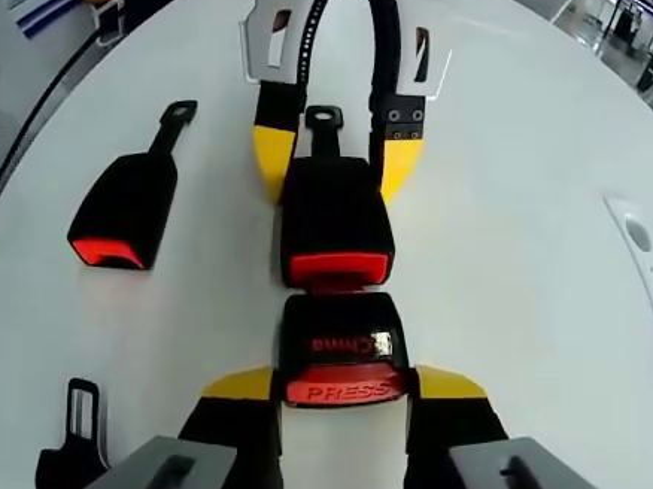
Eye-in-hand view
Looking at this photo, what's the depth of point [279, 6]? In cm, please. Roughly 10.5 cm.
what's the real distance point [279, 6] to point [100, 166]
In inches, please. Best guess: 7.2 in.
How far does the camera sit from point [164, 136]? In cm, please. Estimated at 19.9 cm.
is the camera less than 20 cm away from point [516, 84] no
